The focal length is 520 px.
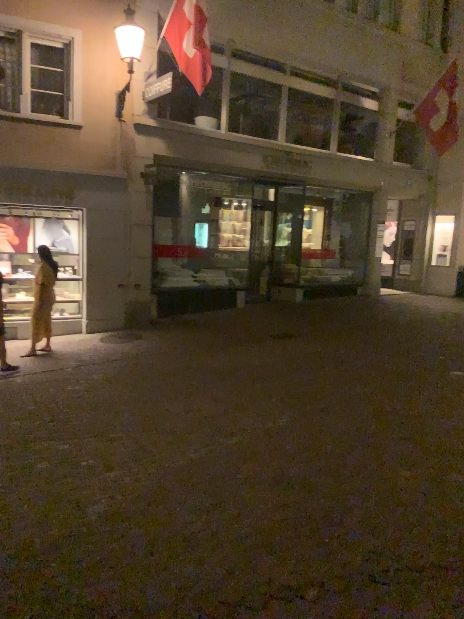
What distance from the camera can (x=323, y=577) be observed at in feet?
7.89

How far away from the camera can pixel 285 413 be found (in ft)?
15.6

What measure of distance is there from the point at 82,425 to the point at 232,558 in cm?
243

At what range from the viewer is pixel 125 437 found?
428 centimetres

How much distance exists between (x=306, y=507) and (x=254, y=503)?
32cm

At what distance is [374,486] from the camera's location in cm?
327

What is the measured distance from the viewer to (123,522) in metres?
2.97

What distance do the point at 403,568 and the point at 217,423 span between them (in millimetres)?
2318

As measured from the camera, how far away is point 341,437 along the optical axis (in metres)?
4.11

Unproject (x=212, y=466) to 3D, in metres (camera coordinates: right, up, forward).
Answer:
(-0.13, -1.16, 3.66)

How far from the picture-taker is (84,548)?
2.73 meters

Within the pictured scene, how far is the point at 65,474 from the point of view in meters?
3.65

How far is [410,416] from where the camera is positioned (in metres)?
4.50

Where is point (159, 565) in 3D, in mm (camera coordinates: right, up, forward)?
(-355, -1305, 2557)

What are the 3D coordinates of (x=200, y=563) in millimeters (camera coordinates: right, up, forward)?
(-152, -1297, 2564)
